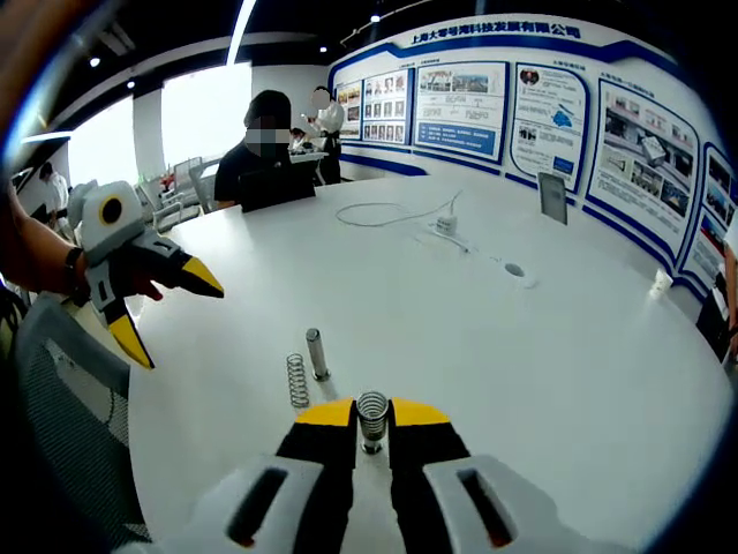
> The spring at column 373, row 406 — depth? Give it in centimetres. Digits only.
11.2
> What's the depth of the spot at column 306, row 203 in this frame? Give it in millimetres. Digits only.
639
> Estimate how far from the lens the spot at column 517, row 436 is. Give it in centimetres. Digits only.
15.3
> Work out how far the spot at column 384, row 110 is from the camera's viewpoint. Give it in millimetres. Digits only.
2702
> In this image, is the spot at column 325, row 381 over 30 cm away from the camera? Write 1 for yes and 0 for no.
0
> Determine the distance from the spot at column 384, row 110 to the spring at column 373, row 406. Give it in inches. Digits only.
140.7
